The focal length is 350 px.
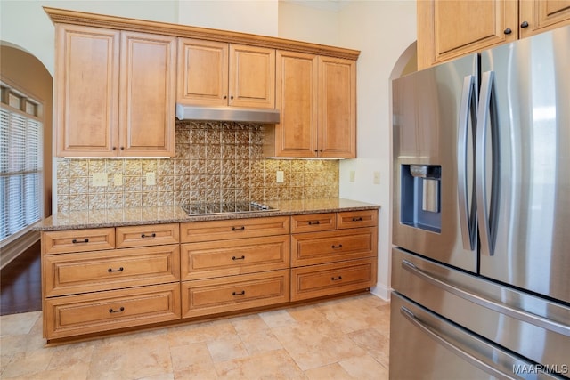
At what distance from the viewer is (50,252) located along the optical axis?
91.7 inches

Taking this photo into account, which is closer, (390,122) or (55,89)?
(55,89)

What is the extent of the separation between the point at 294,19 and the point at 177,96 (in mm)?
1670

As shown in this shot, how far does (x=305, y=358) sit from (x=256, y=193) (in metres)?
1.71

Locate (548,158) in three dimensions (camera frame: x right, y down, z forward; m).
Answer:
(0.83, -0.10, 1.10)

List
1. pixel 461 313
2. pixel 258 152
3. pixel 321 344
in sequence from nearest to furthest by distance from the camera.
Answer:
pixel 461 313 < pixel 321 344 < pixel 258 152

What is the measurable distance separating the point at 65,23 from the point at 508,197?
3.06 metres

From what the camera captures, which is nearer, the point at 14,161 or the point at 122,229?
the point at 122,229

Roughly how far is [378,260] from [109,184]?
100 inches

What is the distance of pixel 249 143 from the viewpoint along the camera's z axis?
11.5ft

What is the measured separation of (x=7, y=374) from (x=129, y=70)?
86.3 inches

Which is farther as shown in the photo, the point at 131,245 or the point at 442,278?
the point at 131,245

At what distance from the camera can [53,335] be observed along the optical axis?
2355 mm

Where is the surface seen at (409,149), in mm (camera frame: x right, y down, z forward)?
(579, -191, 1636)

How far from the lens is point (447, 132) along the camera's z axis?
56.1 inches

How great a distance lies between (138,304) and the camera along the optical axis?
8.34 feet

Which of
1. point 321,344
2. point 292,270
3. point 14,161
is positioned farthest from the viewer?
point 14,161

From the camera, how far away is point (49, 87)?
5961mm

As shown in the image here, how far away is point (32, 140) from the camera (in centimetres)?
537

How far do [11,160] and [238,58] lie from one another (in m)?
3.63

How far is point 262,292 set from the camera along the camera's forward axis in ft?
9.52

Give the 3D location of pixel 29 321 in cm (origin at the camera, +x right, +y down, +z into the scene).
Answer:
(-201, 104, 276)

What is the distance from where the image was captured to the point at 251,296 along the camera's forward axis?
9.40 feet
